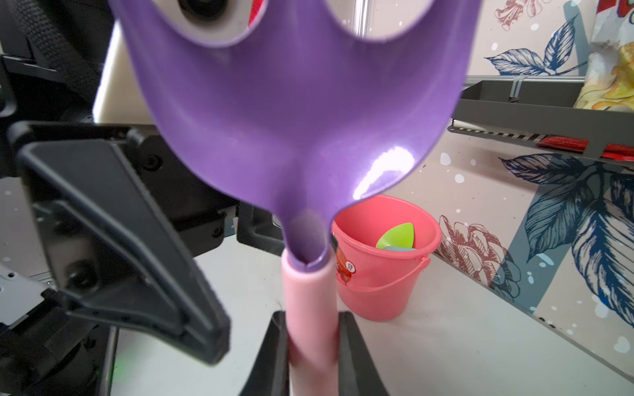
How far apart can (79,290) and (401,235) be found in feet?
1.63

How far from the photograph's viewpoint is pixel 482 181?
1.814 feet

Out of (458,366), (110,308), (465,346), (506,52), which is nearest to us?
(110,308)

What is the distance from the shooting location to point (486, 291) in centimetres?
52.1

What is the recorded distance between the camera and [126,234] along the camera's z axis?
2.56 inches

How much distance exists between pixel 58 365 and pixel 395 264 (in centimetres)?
47.9

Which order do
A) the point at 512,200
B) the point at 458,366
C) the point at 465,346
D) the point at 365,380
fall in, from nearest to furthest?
1. the point at 365,380
2. the point at 458,366
3. the point at 465,346
4. the point at 512,200

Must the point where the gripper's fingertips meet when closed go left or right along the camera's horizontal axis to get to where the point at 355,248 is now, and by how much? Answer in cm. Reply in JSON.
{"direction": "right", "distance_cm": 6.2}

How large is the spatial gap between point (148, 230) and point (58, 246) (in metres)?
0.04

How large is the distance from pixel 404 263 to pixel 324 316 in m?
0.32

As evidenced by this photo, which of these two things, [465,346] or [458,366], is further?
[465,346]

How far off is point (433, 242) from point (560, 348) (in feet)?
1.07

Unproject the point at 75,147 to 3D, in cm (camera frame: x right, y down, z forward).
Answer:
(-7.9, -1.5, 7.3)

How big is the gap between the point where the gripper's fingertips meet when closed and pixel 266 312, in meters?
0.41

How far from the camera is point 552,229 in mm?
465

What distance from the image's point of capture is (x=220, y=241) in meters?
0.15

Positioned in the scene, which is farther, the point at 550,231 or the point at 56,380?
the point at 550,231

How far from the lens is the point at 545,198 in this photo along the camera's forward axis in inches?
18.28

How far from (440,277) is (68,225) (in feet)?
2.12

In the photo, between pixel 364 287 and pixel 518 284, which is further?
pixel 518 284

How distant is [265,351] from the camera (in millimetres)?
70

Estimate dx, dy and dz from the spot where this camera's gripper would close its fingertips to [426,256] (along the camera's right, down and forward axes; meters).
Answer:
(0.173, 0.040, 0.260)

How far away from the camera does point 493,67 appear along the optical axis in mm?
489

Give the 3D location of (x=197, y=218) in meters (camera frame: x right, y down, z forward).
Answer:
(-0.072, 0.013, 0.132)

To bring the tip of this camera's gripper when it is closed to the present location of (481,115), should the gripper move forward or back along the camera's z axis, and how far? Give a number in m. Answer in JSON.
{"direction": "forward", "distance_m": 0.282}

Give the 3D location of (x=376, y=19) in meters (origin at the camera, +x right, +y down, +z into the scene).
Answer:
(0.180, -0.504, 0.681)

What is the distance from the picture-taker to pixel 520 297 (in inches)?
20.38
